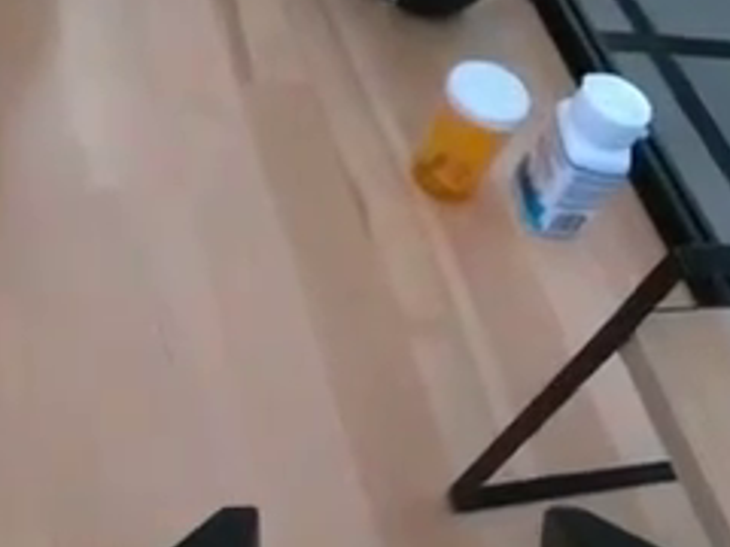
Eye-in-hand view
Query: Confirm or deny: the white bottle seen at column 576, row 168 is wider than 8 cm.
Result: no
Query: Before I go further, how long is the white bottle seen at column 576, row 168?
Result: About 9.1 cm, I think.
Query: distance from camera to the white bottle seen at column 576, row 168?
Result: Roughly 52.6 cm.
